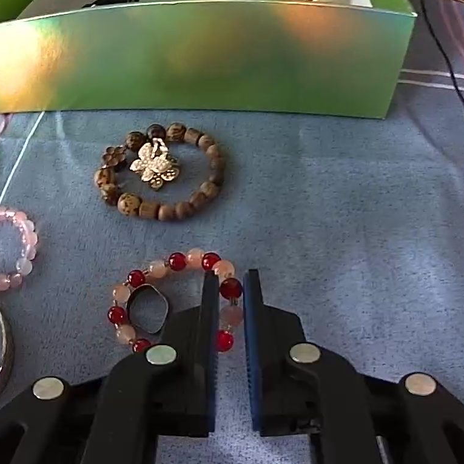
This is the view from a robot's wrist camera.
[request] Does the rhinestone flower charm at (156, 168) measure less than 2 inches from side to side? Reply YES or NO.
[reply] YES
